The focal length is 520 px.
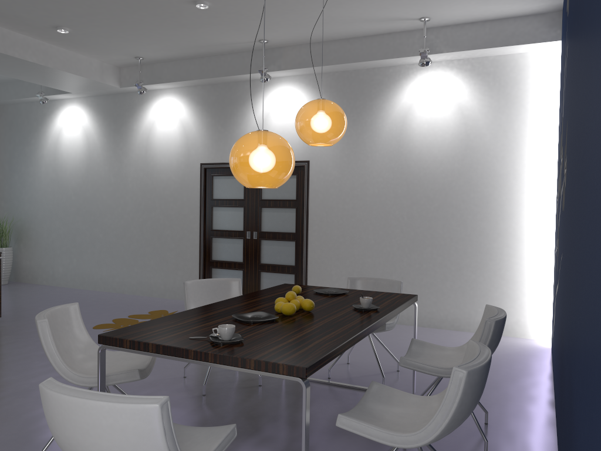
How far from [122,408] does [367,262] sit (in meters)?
5.19

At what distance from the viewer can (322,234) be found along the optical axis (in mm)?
6880

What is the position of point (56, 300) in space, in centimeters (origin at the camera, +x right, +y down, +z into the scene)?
(-359, 111, 765)

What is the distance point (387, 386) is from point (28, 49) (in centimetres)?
620

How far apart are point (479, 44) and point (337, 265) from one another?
3.12m

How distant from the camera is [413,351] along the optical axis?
3473mm

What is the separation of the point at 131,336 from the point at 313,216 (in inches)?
180

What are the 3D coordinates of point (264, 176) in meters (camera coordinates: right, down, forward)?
(-0.18, -0.25, 2.69)

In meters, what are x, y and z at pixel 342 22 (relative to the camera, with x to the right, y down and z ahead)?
(0.47, -2.26, 5.79)

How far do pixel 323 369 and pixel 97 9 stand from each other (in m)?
4.39

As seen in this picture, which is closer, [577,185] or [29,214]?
[577,185]

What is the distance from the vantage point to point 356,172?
6.66 metres

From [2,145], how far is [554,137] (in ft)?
29.8

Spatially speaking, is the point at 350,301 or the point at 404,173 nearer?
the point at 350,301

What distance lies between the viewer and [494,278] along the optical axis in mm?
5987

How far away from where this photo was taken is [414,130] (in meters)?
6.34

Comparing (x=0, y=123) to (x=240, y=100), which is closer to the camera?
(x=240, y=100)

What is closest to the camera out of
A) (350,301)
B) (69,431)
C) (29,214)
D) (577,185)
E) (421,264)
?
(69,431)

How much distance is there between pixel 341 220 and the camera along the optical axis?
6.76 m

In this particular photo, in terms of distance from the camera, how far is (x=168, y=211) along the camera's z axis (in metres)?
7.94

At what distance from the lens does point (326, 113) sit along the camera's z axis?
340 cm

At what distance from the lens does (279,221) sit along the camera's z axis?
7185mm

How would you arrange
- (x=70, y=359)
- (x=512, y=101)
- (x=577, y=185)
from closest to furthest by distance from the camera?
(x=577, y=185) < (x=70, y=359) < (x=512, y=101)
